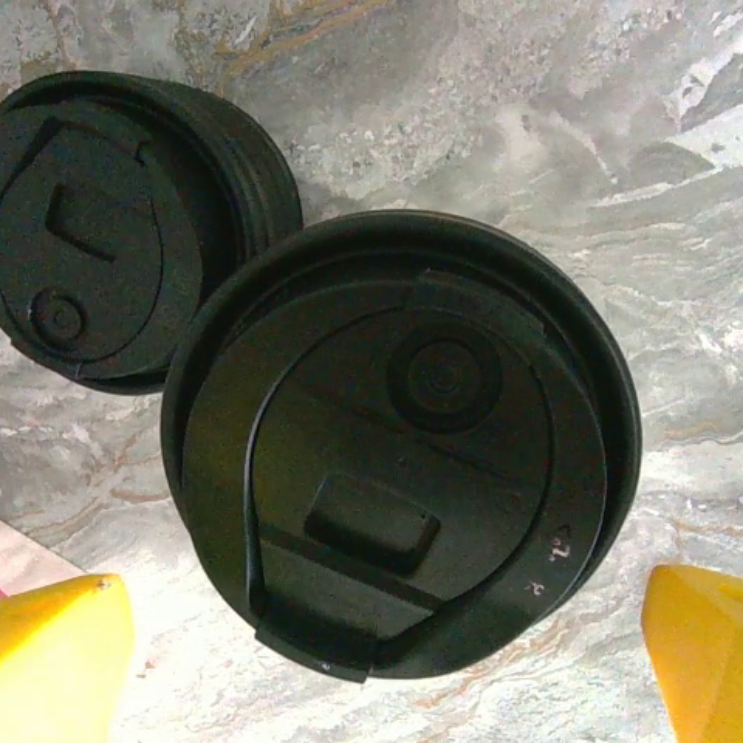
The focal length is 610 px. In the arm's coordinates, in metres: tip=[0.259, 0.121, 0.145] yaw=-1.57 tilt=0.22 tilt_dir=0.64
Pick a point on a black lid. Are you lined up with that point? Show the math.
Black lid: at (401, 421)
Where the gripper would land: (396, 554)
Gap right in the picture ~ 0.001 m
Gap up in the picture ~ 0.025 m
Picture right, in the arm's axes = (cos(yaw), sin(yaw)) = (cos(-1.57), sin(-1.57)) = (0.001, -1.000)
Picture up, in the arm's axes = (-sin(yaw), cos(yaw)) = (1.000, 0.001)
Move = gap right * picture right + gap up * picture up = 0.001 * (0.001, -1.000) + 0.025 * (1.000, 0.001) = (0.025, -0.001) m
New position = tip + move = (0.259, 0.121) + (0.025, -0.001) = (0.284, 0.120) m
Length of the move = sqrt(0.025**2 + (-0.001)**2) = 0.025 m
Lined up (within 0.02 m)? 0.025 >= 0.02, so no
